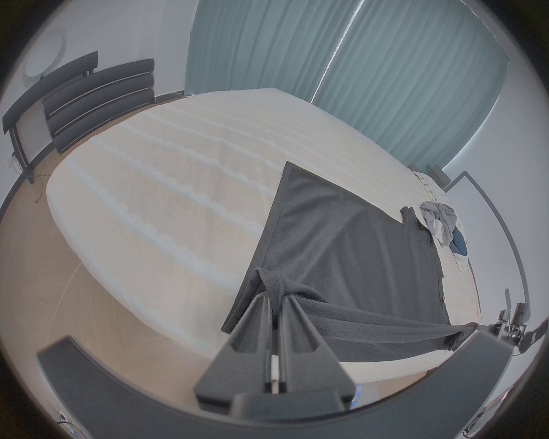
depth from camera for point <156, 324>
Approximately 10.2 cm.
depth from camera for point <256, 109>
Approximately 48.9 cm.
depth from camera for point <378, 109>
Approximately 103.8 cm.
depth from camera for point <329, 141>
Approximately 51.7 cm.
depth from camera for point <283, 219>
Approximately 22.1 cm.
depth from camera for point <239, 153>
Approximately 28.6 cm.
